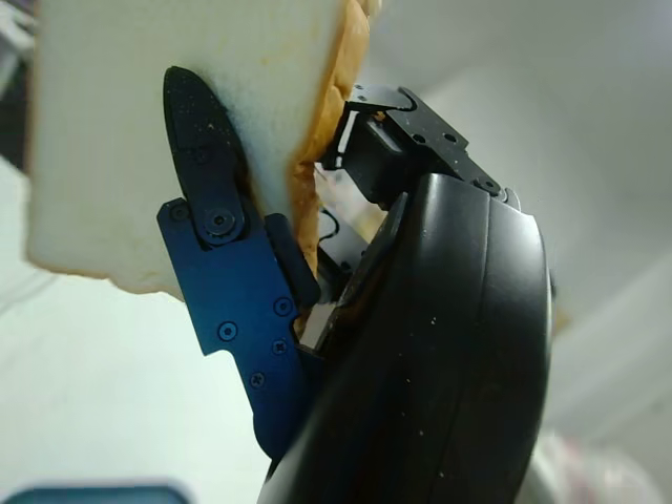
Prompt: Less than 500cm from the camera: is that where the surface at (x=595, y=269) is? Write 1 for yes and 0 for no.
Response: 1

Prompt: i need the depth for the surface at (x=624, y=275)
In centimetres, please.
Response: around 280.7cm

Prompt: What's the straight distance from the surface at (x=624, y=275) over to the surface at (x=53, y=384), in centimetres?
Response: around 389.4cm

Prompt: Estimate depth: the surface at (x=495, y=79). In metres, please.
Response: around 2.813m

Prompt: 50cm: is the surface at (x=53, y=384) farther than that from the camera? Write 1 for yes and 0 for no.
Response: 0

